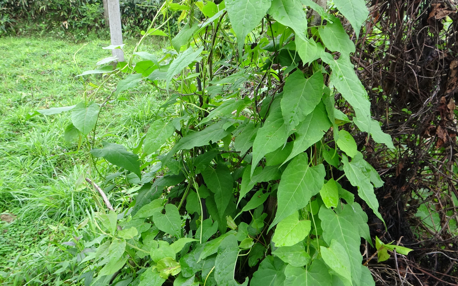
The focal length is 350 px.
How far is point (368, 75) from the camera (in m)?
0.96
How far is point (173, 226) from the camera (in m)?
0.89
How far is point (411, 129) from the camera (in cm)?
93.4
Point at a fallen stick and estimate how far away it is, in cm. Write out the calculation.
Location: (101, 194)
Edge pixels: (88, 177), (113, 210)
Size in pixels = √((113 - 88)² + (210 - 177)²) = 41 px
Real size ≈ 13.8 cm
Depth = focal length · real size / size in pixels = 350 · 13.8 / 41 = 117.8 cm
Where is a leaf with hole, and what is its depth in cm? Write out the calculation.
Location: (298, 186)
Edge pixels: (271, 227), (307, 156)
Size in pixels = √((307 - 271)² + (227 - 156)²) = 80 px
Real size ≈ 15.8 cm
Depth = focal length · real size / size in pixels = 350 · 15.8 / 80 = 69.1 cm
